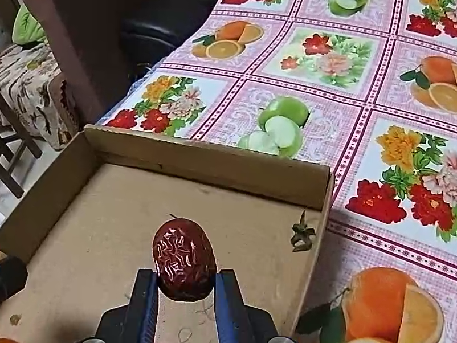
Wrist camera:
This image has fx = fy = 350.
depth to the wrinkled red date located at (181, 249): 123 millimeters.
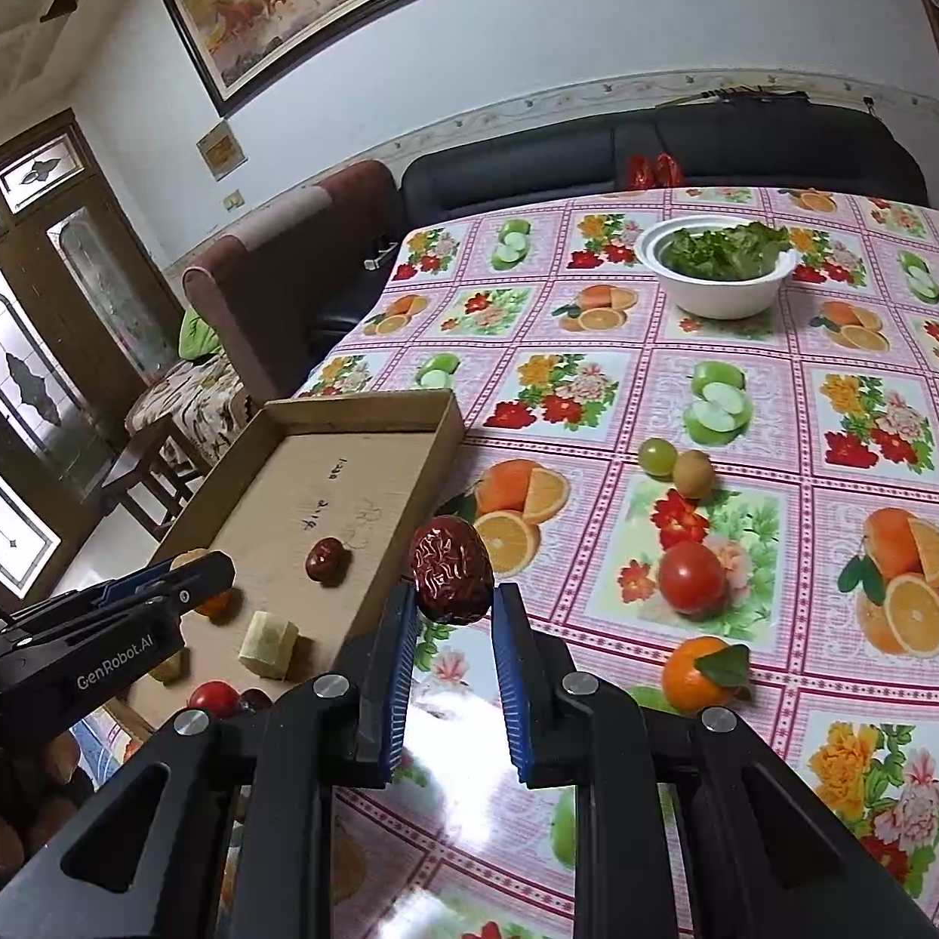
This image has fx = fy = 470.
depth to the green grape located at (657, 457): 251 millimeters.
